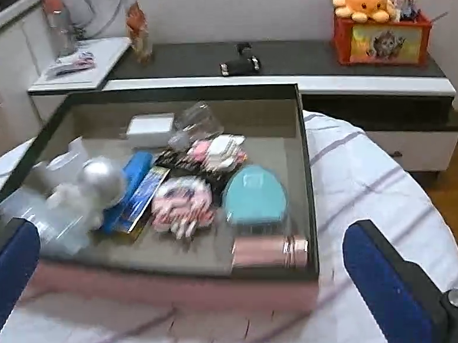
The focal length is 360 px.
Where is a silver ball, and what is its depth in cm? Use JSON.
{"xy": [99, 175], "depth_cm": 31.1}
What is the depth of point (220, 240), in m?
0.30
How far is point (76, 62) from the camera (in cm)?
130.7
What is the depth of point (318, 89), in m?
1.03
